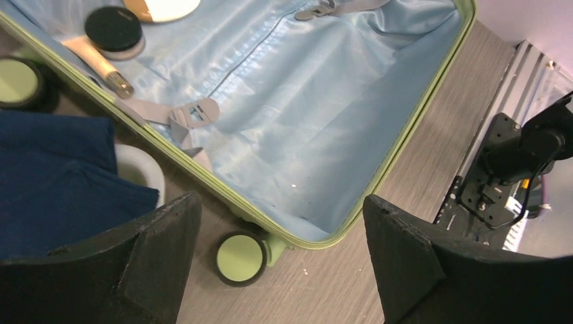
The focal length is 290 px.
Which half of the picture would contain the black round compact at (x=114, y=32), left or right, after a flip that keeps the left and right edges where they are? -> left
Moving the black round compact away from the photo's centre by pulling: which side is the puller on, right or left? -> left
